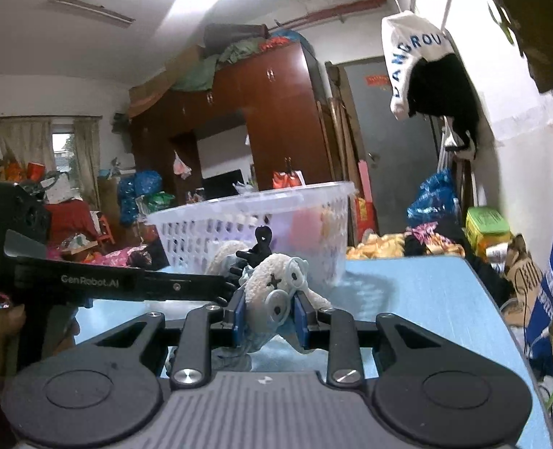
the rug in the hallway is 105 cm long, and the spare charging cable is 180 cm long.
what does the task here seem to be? handling things on a tabletop
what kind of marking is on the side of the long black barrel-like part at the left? it has small light-coloured lettering along its side.
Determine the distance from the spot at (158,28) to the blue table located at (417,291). Just about 12.5 feet.
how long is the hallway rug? the hallway rug is 105 cm long.
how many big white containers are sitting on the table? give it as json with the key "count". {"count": 1}
